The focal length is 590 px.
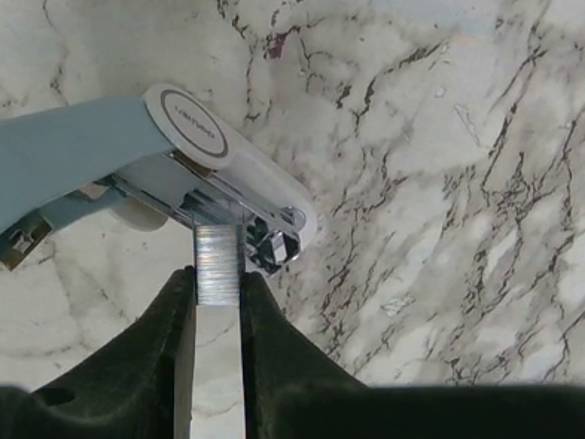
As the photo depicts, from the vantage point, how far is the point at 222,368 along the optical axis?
0.217 m

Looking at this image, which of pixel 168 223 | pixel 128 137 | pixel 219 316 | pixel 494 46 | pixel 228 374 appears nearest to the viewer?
pixel 128 137

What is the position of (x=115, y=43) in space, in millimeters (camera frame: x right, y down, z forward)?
(-43, -42, 136)

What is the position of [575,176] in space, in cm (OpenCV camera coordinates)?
(8.4, -1.3, 17.9)

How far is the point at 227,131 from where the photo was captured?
148 mm

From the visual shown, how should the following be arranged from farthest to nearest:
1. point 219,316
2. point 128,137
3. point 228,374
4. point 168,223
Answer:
1. point 228,374
2. point 219,316
3. point 168,223
4. point 128,137

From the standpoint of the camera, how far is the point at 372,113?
0.515 ft

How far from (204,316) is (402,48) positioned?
10.8 centimetres

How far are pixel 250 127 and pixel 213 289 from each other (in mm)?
45

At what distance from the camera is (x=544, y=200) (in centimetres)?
18.3

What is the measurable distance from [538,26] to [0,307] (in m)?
0.178

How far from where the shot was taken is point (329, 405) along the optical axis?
0.111ft

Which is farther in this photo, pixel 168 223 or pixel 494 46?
pixel 168 223

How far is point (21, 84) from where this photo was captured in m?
0.139

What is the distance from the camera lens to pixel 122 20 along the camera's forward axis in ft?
0.435

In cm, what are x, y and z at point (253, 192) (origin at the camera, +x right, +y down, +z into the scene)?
(-1.0, -0.7, 15.0)

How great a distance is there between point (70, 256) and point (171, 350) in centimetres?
9.7

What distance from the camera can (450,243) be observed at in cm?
19.0

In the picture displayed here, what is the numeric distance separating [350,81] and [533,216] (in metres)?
0.078

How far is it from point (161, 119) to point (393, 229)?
0.087m

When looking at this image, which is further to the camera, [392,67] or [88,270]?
[88,270]

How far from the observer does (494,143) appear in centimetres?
16.8

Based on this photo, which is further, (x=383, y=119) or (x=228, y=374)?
(x=228, y=374)
